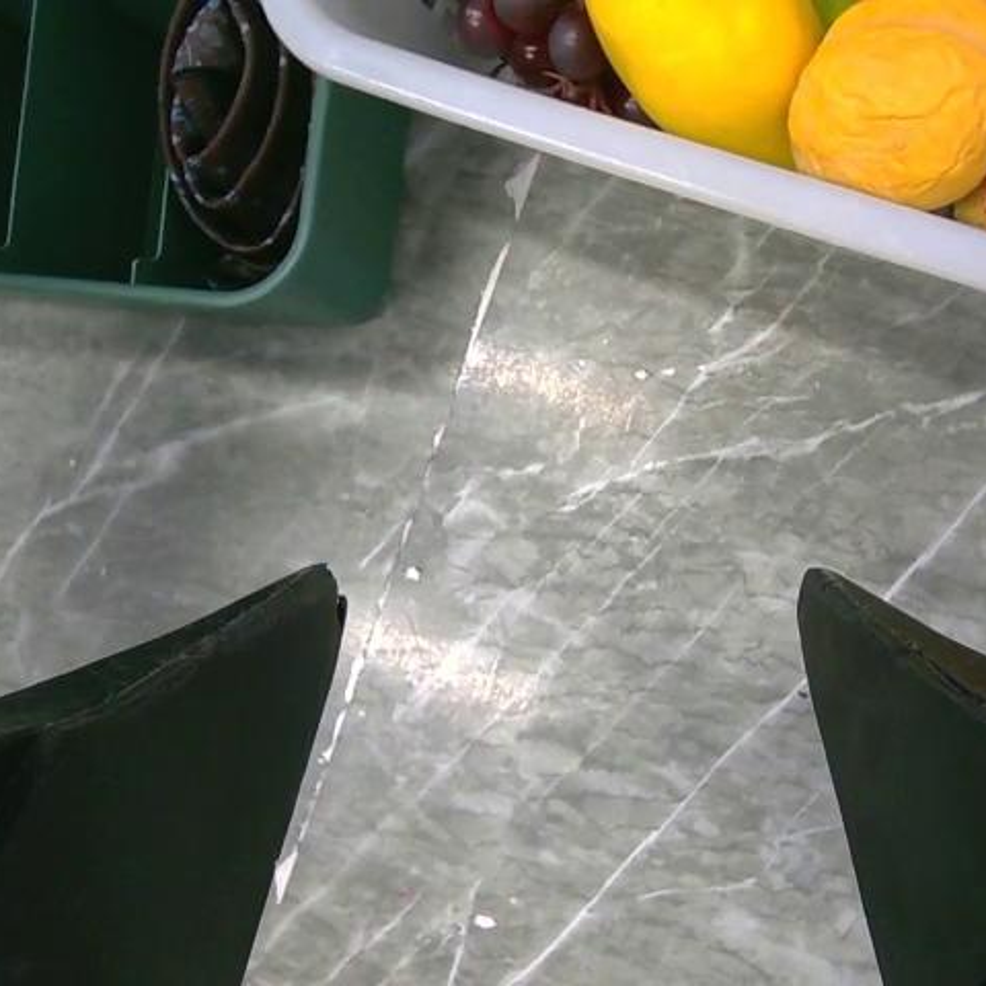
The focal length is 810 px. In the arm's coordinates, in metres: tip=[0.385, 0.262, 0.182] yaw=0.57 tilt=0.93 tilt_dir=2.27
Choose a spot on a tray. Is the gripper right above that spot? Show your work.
Tray: pixel (389, 50)
Where the gripper would land: (657, 553)
Offset right in the picture ≈ -0.063 m
Offset up in the picture ≈ 0.143 m
Picture right, in the arm's axes = (cos(yaw), sin(yaw)) = (cos(0.57), sin(0.57)) = (0.842, 0.540)
Picture up, in the arm's axes = (-sin(yaw), cos(yaw)) = (-0.540, 0.842)
Move = offset right * picture right + offset up * picture up = -0.063 * (0.842, 0.540) + 0.143 * (-0.540, 0.842) = (-0.130, 0.086) m
New position = tip + move = (0.385, 0.262) + (-0.130, 0.086) = (0.255, 0.348) m
Distance to move = sqrt((-0.130)^2 + 0.086^2) = 0.156 m
Lined up (within 0.02 m)? 0.156 >= 0.02, so no
